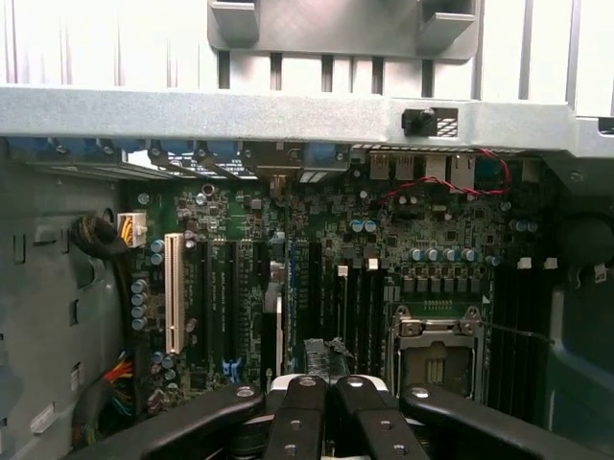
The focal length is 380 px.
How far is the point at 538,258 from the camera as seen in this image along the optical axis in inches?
11.16

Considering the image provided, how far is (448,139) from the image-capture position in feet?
0.434

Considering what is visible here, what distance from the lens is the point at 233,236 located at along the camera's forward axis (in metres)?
0.279

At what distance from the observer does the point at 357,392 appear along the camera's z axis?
4.09 inches

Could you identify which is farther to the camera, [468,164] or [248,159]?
[468,164]

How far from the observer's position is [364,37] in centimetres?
28.9

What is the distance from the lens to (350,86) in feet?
0.968

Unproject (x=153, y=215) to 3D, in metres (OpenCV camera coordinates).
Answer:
(-0.112, -0.014, 0.275)

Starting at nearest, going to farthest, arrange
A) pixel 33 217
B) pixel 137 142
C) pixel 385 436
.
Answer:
pixel 385 436 < pixel 137 142 < pixel 33 217

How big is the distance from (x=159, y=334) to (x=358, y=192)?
18.2 cm

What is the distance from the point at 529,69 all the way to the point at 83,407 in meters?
0.399

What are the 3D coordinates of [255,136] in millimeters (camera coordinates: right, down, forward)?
(-17, -33, 127)

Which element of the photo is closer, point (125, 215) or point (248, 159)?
point (248, 159)

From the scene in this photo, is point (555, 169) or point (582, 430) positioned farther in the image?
point (582, 430)

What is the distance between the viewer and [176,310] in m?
0.267

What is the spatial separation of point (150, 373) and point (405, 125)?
251 millimetres

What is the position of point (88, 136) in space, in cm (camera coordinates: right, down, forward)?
(-7.3, -3.3, 12.6)

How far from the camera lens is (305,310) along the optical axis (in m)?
0.284

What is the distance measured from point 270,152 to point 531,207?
225mm

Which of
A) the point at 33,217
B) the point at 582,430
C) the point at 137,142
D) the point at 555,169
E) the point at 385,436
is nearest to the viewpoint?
the point at 385,436

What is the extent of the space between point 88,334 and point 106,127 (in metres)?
0.164

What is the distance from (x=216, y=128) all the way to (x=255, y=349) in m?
0.202

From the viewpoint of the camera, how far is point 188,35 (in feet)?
0.939
